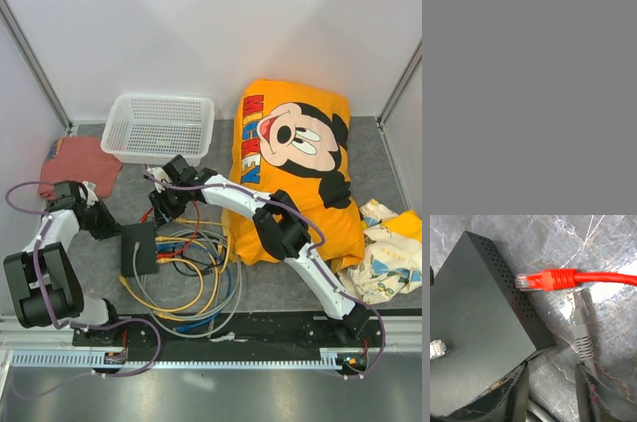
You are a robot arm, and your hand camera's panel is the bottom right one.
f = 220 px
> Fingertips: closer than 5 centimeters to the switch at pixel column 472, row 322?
No.
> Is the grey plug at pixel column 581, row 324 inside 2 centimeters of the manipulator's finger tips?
No.
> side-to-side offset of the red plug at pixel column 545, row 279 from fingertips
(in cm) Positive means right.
-0.4
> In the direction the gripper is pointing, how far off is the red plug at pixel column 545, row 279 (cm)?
3.8
